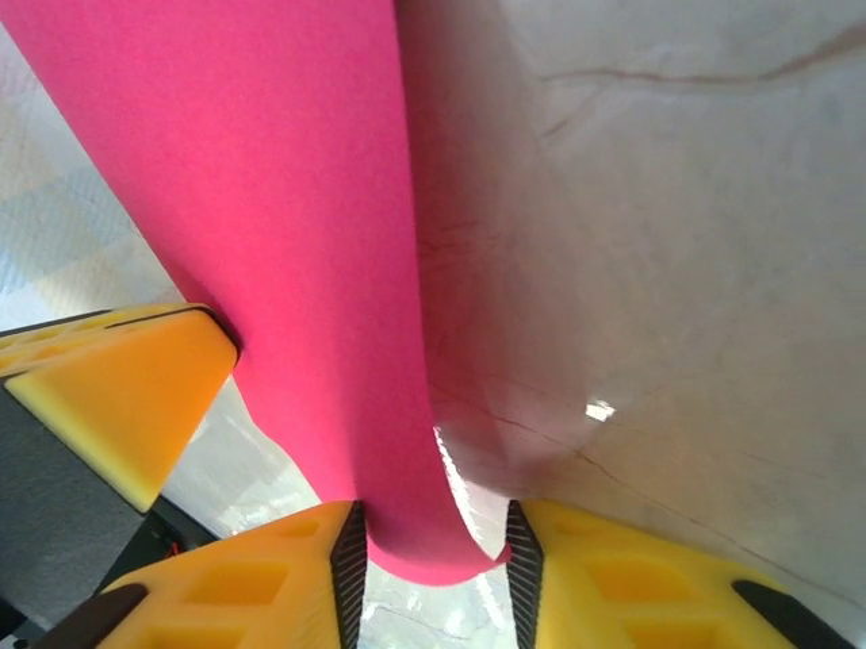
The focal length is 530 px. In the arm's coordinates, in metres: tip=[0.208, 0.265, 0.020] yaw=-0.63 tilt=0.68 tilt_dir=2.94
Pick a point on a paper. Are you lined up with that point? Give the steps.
Paper: pixel (241, 125)
Spot straight below the gripper: (454, 501)
Offset right in the picture ~ -0.039 m
Offset up in the picture ~ 0.060 m
Picture right, in the arm's axes = (cos(yaw), sin(yaw)) = (cos(-0.63), sin(-0.63)) = (0.808, -0.589)
Picture up, in the arm's axes = (-sin(yaw), cos(yaw)) = (0.589, 0.808)
Move = offset right * picture right + offset up * picture up = -0.039 * (0.808, -0.589) + 0.060 * (0.589, 0.808) = (0.004, 0.071) m
Goal = tip + move = (0.208, 0.265) + (0.004, 0.071) = (0.212, 0.336) m
Length of the move = sqrt(0.004**2 + 0.071**2) = 0.071 m
Lined up (within 0.02 m)? 0.071 >= 0.02, so no
